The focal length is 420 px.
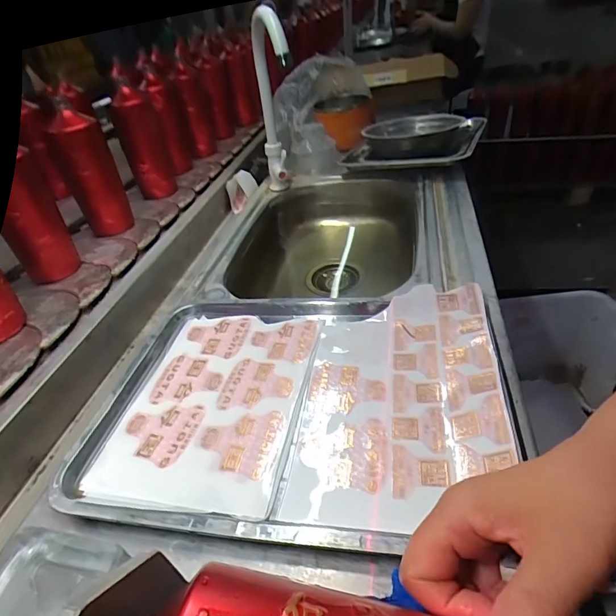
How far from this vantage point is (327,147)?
0.89 meters

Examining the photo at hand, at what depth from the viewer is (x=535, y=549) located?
0.17 metres

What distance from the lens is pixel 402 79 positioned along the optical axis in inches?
44.93

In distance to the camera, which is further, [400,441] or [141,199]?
[141,199]

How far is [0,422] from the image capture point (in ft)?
1.33

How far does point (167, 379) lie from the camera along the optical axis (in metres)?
0.46

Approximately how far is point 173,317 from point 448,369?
0.33m

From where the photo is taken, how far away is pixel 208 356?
0.48 meters

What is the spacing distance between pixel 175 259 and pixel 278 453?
0.43 metres

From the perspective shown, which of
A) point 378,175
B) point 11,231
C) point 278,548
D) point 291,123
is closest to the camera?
point 278,548

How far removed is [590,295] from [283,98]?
91.5 centimetres

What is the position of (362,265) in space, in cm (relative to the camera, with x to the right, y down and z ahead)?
(9.1, -7.2, 70.6)

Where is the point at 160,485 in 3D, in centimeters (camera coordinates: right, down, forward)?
(-12.5, 15.0, 35.6)

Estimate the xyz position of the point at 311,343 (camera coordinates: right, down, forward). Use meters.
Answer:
(0.004, 0.040, 0.472)

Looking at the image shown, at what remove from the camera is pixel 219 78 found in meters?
1.03

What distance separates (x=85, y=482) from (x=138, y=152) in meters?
0.63

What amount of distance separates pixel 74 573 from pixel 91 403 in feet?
0.87

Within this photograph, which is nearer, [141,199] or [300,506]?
[300,506]

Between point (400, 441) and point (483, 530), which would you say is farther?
point (400, 441)

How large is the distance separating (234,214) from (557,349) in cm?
95.4

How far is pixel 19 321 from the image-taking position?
1.781 feet

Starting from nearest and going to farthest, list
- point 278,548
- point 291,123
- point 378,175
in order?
1. point 278,548
2. point 378,175
3. point 291,123

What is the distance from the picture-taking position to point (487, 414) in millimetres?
348
